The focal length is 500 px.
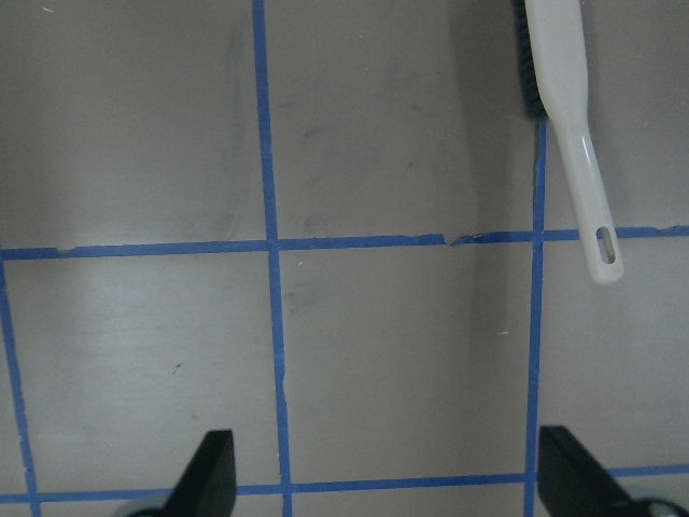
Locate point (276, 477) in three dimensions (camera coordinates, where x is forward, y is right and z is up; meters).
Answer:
(0.481, -0.072, -0.215)

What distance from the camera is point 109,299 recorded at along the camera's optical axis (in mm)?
446

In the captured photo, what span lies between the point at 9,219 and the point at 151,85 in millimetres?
172

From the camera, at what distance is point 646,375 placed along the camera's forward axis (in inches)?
18.62

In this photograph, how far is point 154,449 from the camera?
47.3 centimetres

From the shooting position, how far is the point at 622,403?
47.7 cm

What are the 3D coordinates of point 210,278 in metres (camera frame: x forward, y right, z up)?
(0.446, -0.126, -0.021)

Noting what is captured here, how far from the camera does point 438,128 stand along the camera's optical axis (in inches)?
16.92

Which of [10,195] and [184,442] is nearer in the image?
[10,195]

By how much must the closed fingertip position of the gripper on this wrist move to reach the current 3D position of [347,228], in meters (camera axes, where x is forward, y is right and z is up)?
(0.283, -0.014, 0.083)

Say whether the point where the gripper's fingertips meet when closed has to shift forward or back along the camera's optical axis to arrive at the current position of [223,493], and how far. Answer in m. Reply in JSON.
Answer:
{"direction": "back", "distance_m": 0.027}

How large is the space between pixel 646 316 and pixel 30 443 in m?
0.592

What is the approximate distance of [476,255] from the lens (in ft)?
1.473

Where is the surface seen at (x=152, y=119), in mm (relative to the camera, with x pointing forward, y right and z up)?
(421, -168, 115)

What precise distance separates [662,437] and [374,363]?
0.295 m

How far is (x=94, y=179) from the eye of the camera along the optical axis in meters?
0.428

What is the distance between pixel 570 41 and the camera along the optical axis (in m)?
0.375

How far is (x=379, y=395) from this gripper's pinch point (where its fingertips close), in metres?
0.318

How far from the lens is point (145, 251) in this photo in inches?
17.34

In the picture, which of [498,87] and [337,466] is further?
[337,466]

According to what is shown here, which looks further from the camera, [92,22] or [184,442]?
[184,442]

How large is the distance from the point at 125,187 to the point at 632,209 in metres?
0.448

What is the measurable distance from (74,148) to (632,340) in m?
0.530

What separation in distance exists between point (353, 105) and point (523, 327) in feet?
0.833

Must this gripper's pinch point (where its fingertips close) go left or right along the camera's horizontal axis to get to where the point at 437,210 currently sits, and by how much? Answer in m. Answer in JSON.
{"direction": "right", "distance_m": 0.066}
